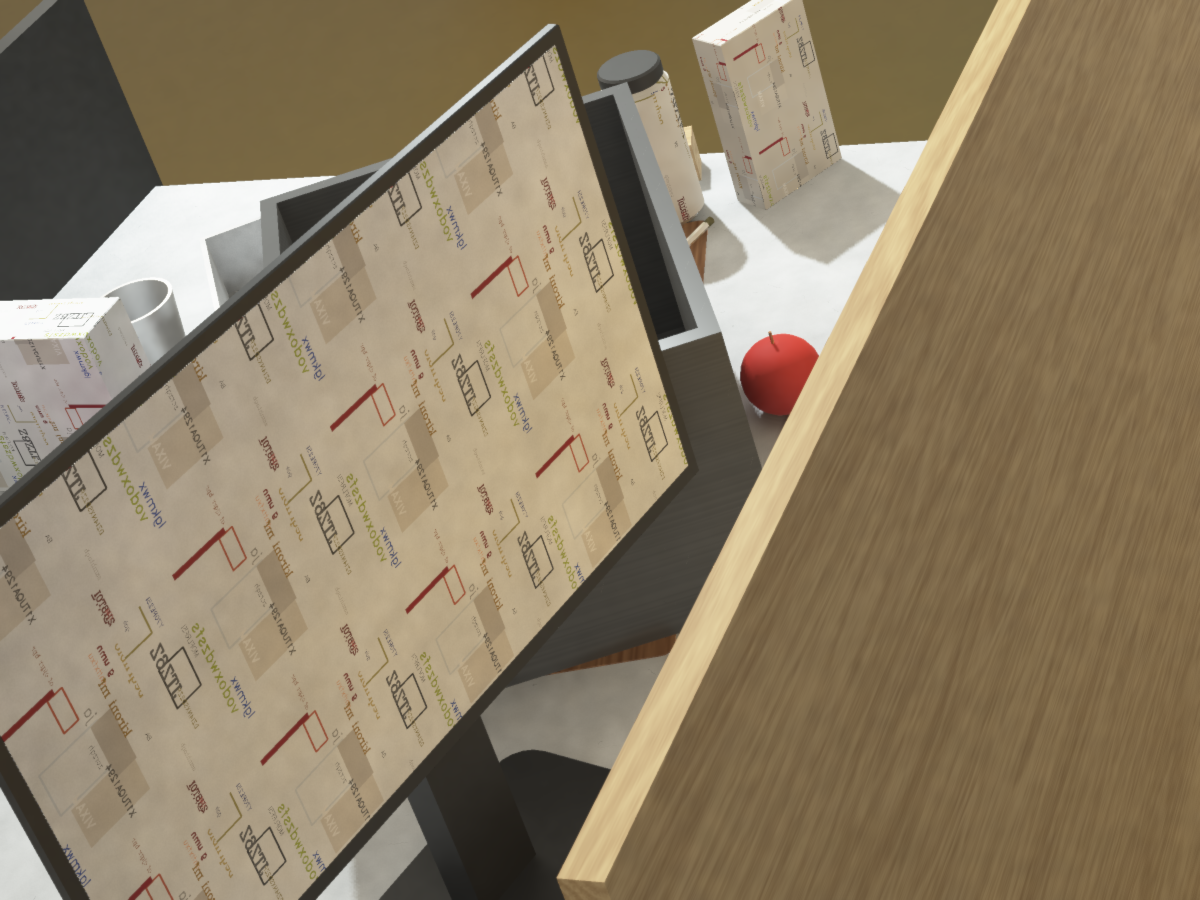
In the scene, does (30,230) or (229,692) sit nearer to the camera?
(229,692)

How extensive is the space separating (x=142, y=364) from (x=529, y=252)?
67.8 centimetres

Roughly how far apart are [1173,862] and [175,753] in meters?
0.770

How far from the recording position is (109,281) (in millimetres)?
2388

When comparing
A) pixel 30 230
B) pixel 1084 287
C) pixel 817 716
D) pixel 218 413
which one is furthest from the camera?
pixel 30 230

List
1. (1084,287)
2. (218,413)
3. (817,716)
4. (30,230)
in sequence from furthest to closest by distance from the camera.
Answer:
(30,230), (1084,287), (218,413), (817,716)

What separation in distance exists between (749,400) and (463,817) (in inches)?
20.08

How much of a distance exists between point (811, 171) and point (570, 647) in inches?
25.25

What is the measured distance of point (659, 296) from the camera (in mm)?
2000

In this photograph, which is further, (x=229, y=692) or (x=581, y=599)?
(x=581, y=599)

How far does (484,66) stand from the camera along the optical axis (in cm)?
438.5

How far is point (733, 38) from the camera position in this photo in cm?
206.3

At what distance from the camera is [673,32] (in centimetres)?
428.2

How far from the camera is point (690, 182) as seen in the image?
7.041ft

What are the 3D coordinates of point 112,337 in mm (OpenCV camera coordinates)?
(-393, -91, 1991)

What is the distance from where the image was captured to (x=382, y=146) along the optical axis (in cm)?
423.2

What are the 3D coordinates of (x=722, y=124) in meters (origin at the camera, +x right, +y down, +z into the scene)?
(0.105, -0.280, 2.122)

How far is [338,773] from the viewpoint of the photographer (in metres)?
1.370

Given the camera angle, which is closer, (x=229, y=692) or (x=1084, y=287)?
(x=229, y=692)

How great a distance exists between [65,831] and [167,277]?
3.960 feet

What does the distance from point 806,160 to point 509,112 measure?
789mm

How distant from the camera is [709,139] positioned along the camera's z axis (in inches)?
154.27

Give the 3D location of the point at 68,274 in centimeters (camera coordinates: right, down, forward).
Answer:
(-52.0, -17.2, 241.2)
